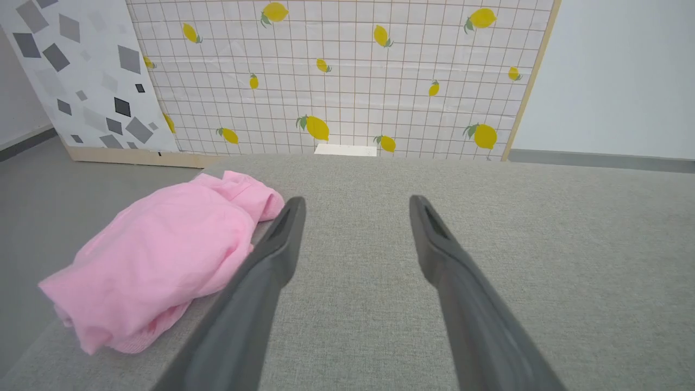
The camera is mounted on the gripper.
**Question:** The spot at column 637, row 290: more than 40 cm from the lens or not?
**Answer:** no

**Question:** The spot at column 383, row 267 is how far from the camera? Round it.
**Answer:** 26 cm

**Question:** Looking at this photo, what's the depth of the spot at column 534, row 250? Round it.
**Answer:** 27 cm

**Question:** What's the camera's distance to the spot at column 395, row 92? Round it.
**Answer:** 81 cm

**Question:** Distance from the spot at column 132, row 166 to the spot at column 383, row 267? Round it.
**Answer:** 122 cm

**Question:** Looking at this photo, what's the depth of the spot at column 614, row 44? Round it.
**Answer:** 82 cm

